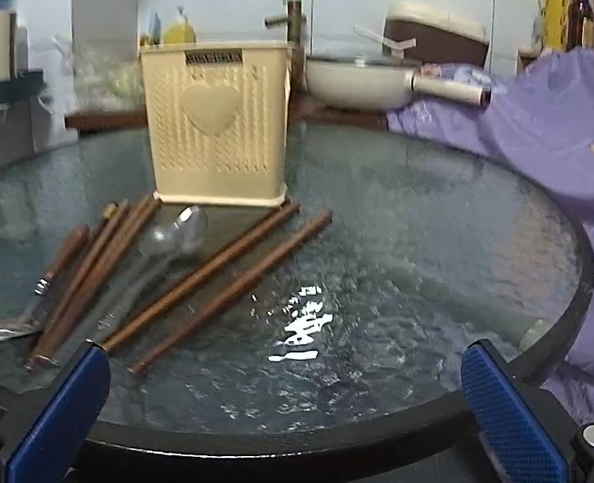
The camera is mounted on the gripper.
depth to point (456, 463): 0.839 meters
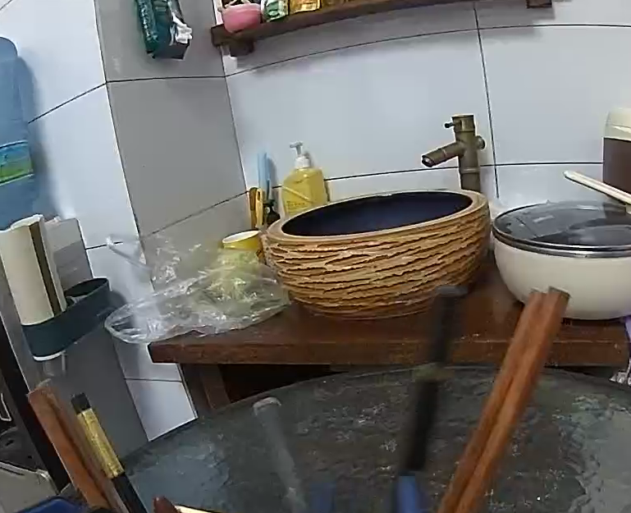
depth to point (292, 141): 1.165 meters
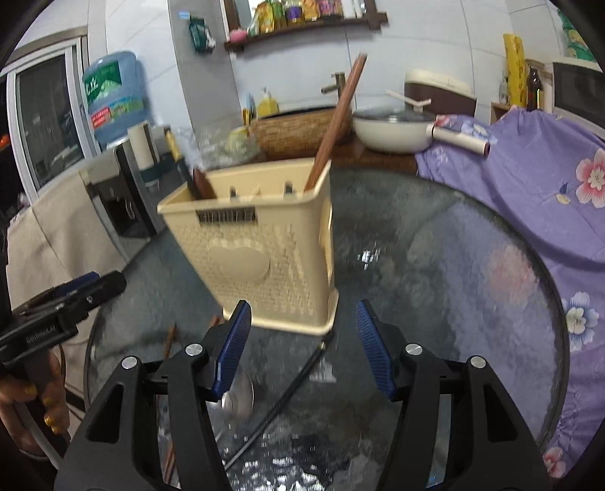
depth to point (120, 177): 0.641 meters
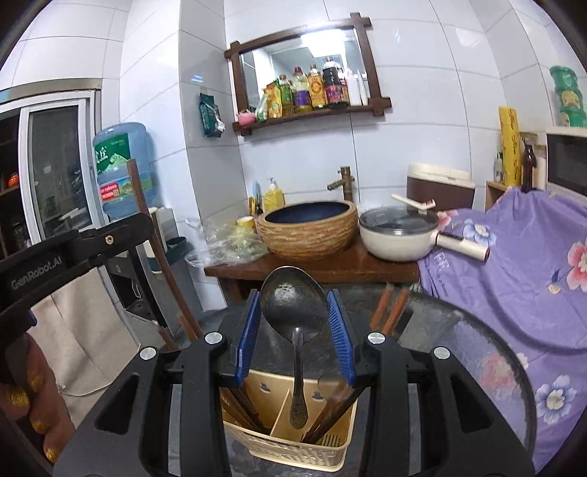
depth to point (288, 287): 0.119 meters
